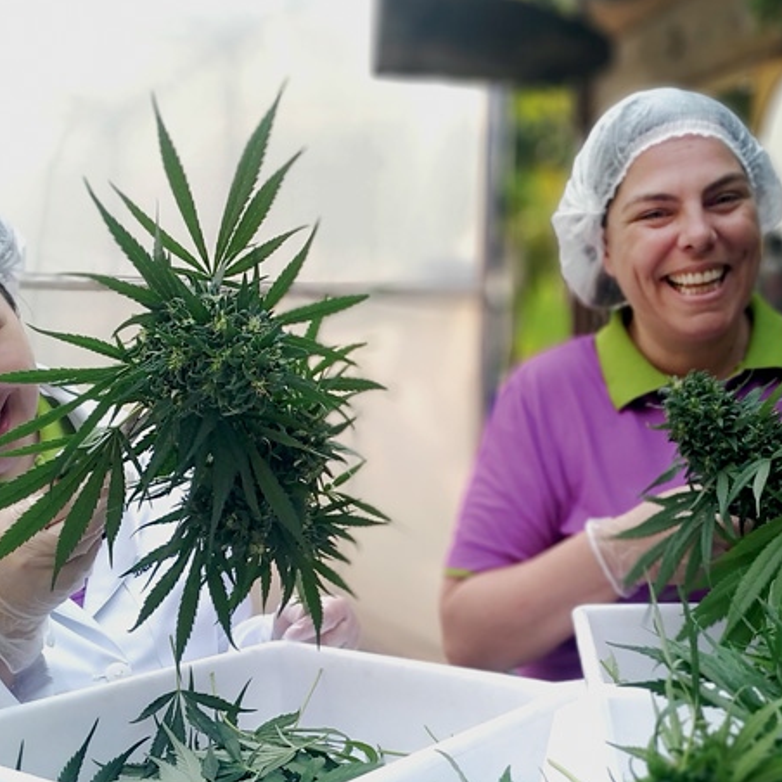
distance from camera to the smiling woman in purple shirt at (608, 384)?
The smiling woman in purple shirt at (608, 384) sits about 1.47m away.
